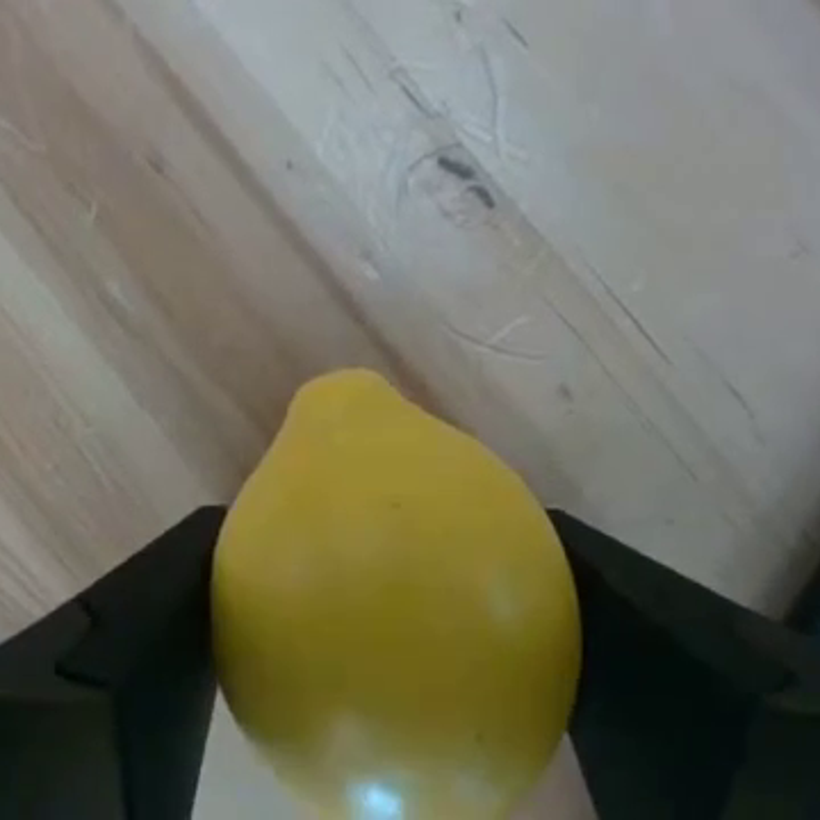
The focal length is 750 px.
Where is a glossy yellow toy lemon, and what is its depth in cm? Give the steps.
Location: (397, 604)
Edge pixels: (228, 514), (560, 735)
Apparent size = sqrt((560 - 228)^2 + (735 - 514)^2) = 399 px
True size ≈ 4.4 cm
Depth = focal length * true size / apparent size = 750 * 4.4 / 399 = 8.3 cm
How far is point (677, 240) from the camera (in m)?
0.107
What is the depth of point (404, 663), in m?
0.075
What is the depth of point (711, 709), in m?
0.064
